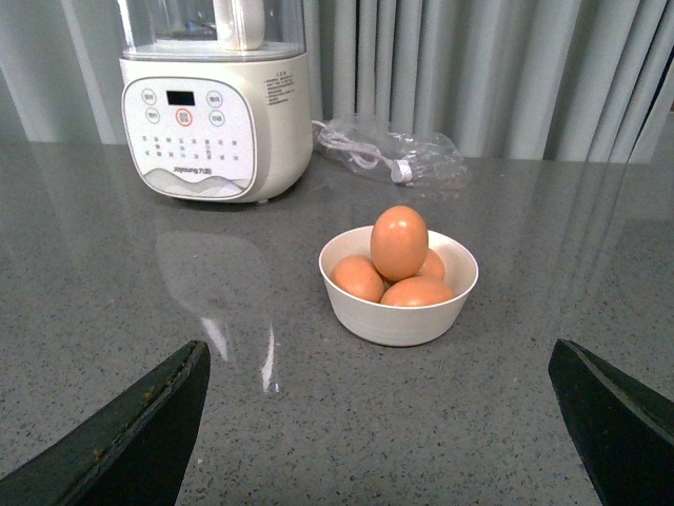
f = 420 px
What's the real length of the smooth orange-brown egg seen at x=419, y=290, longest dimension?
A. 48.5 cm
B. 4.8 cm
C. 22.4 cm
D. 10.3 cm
B
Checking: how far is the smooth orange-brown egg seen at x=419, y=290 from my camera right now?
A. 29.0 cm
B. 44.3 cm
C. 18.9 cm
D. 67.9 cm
A
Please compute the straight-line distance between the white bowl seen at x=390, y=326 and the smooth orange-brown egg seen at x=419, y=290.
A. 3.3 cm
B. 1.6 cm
A
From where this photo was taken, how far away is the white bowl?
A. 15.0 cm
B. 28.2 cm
B
